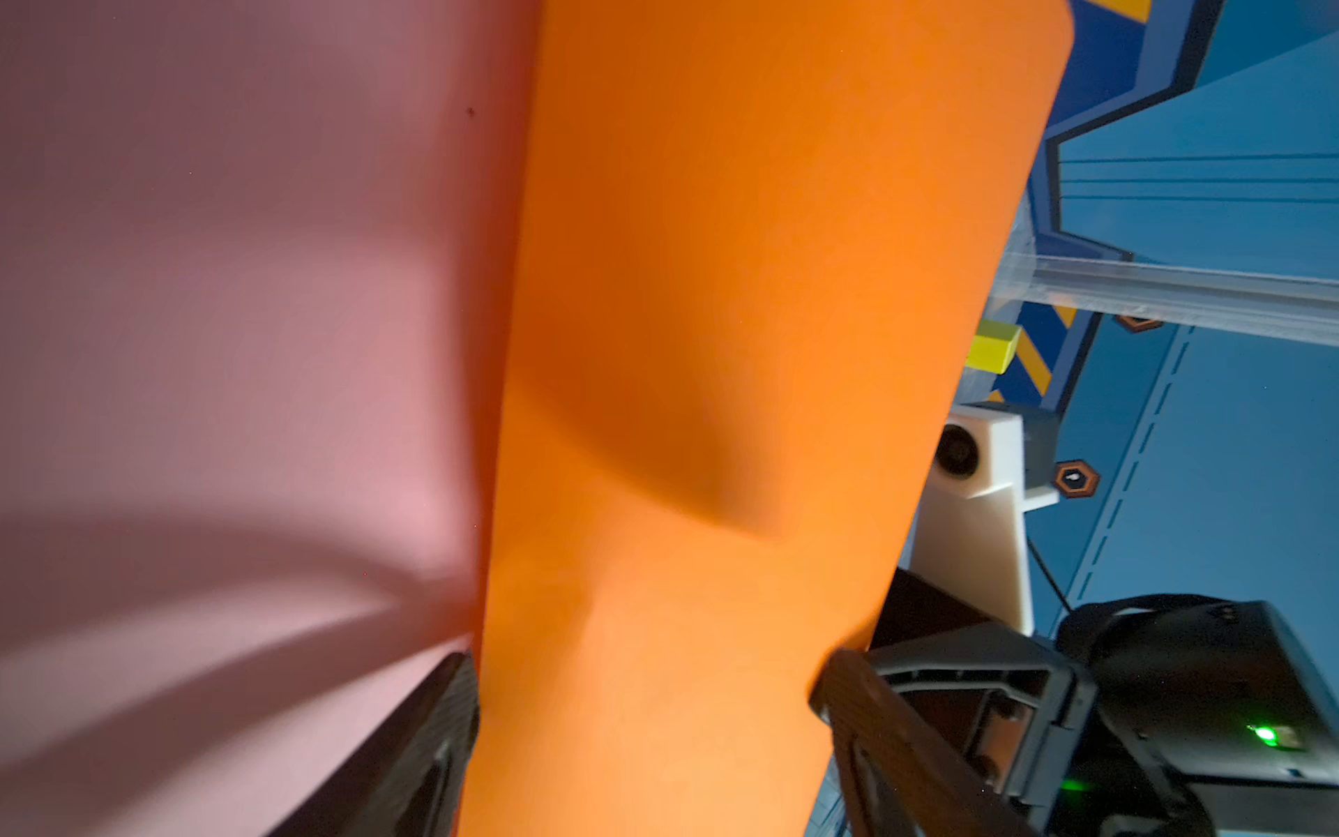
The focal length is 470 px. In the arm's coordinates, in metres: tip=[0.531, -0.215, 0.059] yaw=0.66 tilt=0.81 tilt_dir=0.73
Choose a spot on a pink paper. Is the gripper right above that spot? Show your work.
Pink paper: at (218, 362)
Spot straight below the gripper: (549, 580)
Offset right in the image: about -0.045 m
Offset up in the image: about 0.066 m
Image right, in the arm's axes = (cos(yaw), sin(yaw)) = (cos(0.66), sin(0.66)) = (0.790, 0.613)
Image up, in the arm's axes = (-sin(yaw), cos(yaw)) = (-0.613, 0.790)
Move = offset right * image right + offset up * image up = -0.045 * (0.790, 0.613) + 0.066 * (-0.613, 0.790) = (-0.076, 0.025) m
Target = tip + move = (0.531, -0.215) + (-0.076, 0.025) = (0.455, -0.190) m
Distance to move = sqrt((-0.076)^2 + 0.025^2) = 0.080 m
Lined up (within 0.02 m)? 0.080 >= 0.02, so no
